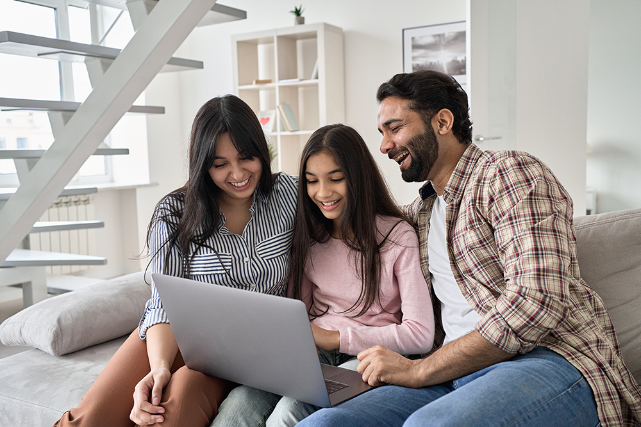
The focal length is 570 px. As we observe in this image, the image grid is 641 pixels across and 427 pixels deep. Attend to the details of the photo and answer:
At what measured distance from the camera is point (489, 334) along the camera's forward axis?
3.77 ft

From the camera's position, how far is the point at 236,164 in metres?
1.45

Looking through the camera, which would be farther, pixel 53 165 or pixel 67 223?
pixel 67 223

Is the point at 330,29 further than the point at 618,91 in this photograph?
Yes

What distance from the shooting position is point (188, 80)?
508 centimetres

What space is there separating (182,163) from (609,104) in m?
3.24

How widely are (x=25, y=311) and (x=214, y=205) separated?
2.61 ft

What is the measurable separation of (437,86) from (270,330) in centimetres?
79

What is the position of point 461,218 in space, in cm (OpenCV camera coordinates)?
(33, 1, 134)

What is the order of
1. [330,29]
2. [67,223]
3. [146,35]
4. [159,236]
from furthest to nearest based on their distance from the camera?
[330,29] → [67,223] → [146,35] → [159,236]

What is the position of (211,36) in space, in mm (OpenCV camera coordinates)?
(-951, -1540, 4957)

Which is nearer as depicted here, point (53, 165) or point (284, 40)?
point (53, 165)

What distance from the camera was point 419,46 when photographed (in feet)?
13.4

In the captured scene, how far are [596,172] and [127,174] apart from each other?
12.2 feet

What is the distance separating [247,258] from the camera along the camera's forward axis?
146 cm

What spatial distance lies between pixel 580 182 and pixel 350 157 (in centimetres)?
206

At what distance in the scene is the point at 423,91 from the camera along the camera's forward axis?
144 cm

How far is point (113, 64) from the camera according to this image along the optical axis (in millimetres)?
2111

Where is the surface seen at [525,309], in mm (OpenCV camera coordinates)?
(404, 190, 1123)

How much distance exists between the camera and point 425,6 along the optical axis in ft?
13.3

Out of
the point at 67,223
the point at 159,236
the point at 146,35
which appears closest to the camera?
the point at 159,236

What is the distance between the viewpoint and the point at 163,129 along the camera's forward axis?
499 centimetres

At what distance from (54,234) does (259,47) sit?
7.21ft
